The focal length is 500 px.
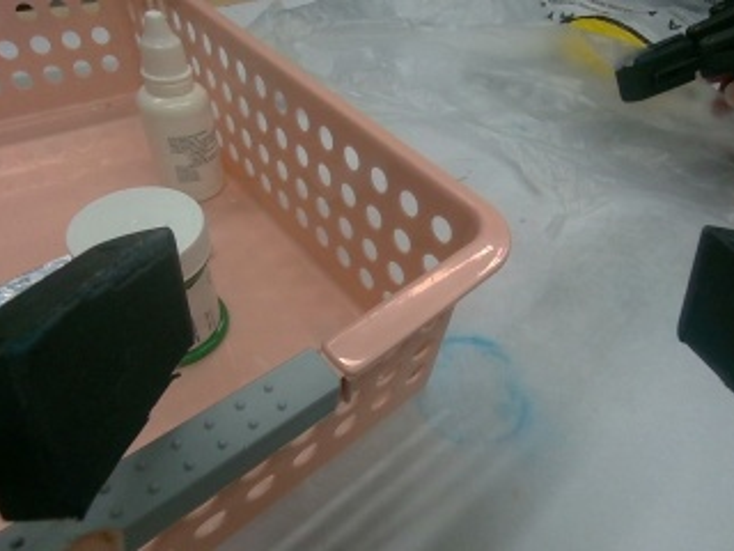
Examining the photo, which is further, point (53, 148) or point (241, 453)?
point (53, 148)

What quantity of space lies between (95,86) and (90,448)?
0.304 meters

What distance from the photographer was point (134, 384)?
0.074 metres

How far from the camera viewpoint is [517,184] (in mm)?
286

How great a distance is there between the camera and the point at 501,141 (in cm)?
31.4

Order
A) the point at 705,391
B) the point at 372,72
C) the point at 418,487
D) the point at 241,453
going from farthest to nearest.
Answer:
the point at 372,72 → the point at 705,391 → the point at 418,487 → the point at 241,453

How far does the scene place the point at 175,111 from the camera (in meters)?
0.222

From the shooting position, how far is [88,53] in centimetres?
29.6

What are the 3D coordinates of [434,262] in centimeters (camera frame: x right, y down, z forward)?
(2.2, -0.4, 16.2)

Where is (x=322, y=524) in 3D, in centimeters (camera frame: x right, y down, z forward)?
(-1.4, 7.9, 16.0)

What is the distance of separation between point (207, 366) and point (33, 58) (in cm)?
21.0

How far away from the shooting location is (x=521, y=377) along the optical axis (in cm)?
19.9

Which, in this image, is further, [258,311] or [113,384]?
[258,311]

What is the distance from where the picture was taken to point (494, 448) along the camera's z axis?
0.585 ft

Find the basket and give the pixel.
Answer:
(418, 260)

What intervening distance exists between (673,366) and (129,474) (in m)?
0.211

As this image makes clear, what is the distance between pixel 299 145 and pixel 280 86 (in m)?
0.023

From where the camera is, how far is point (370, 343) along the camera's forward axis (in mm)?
106
